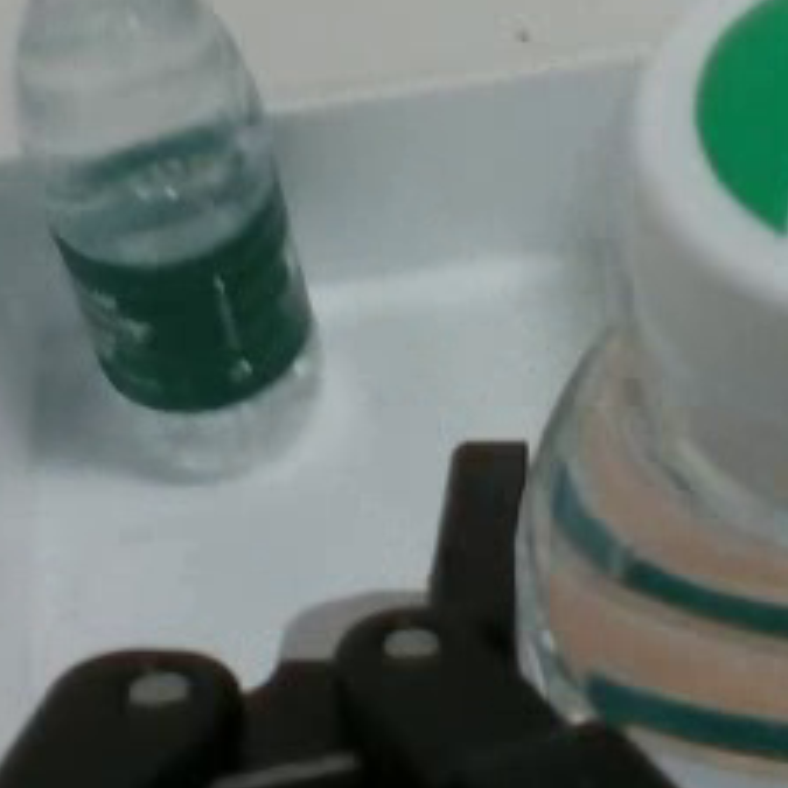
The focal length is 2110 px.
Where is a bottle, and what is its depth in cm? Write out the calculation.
Location: (145, 138)
Endpoints: (45, 203), (264, 129)
Size in the image = √((264 - 45)² + (203 - 129)²) = 231 px
Real size ≈ 5.6 cm
Depth = focal length × real size / size in the image = 2110 × 5.6 / 231 = 51.2 cm
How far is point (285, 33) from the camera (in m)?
0.714
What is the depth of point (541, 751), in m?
0.122
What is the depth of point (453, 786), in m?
0.123
